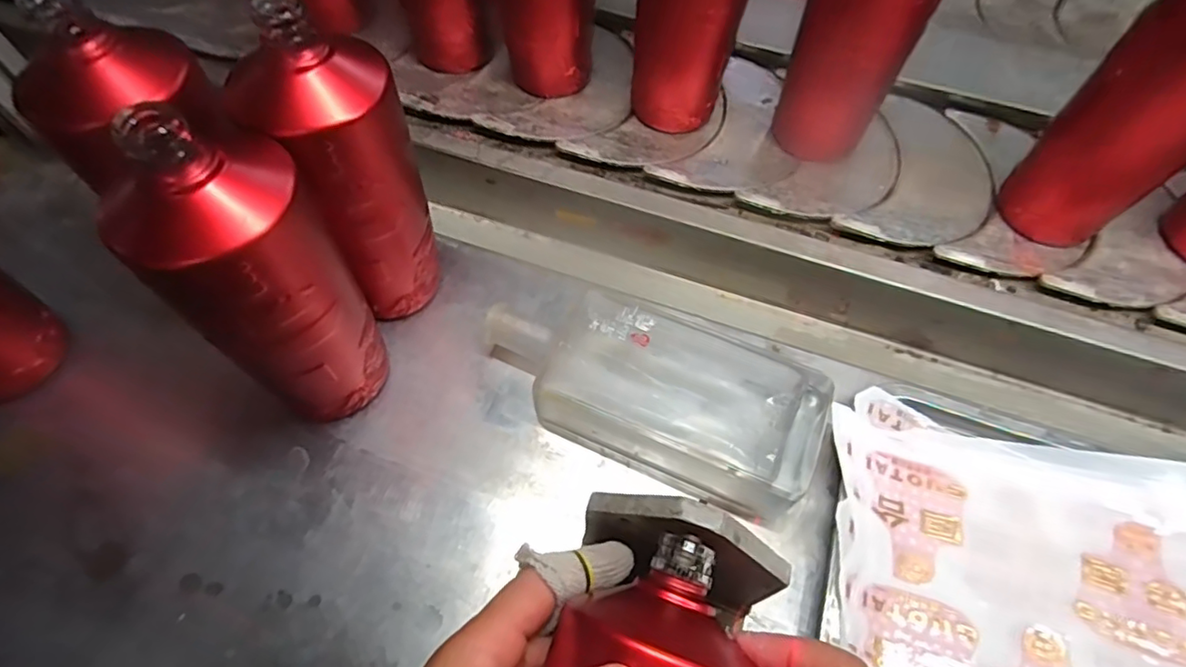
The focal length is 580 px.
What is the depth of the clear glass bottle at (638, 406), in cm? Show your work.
Edge pixels: (486, 319), (818, 459)
Actual size ≈ 23.7 cm
Size in pixels = √((818 - 486)² + (459 - 319)²) = 360 px
Distance from the camera = focal length · actual size / size in pixels = 580 · 23.7 / 360 = 38.2 cm
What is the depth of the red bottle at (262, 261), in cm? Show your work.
Edge pixels: (112, 123), (387, 374)
Actual size ≈ 20.6 cm
Size in pixels = √((387 - 112)² + (374 - 123)²) = 372 px
Distance from the camera = focal length · actual size / size in pixels = 580 · 20.6 / 372 = 32.1 cm
